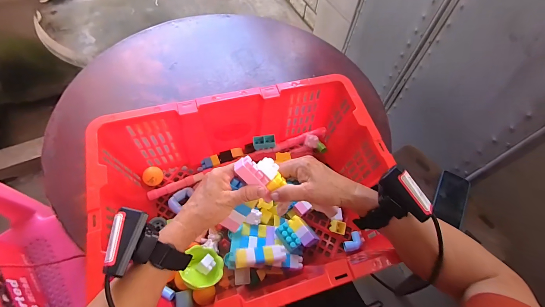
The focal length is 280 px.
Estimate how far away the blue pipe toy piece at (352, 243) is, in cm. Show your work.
Opposite edges: (360, 233), (345, 252)
Physical size ~ 4.8 cm
Size in the image = sqrt((360 - 345)**2 + (252 - 233)**2) = 24 px
Depth = focal length * physical size / size in the image = 280 * 4.8 / 24 = 56.0 cm
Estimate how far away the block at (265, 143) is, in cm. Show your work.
Opposite edges: (252, 144), (275, 141)
Physical size ~ 5.0 cm
Size in the image = sqrt((275 - 252)**2 + (144 - 141)**2) = 23 px
Depth = focal length * physical size / size in the image = 280 * 5.0 / 23 = 60.9 cm
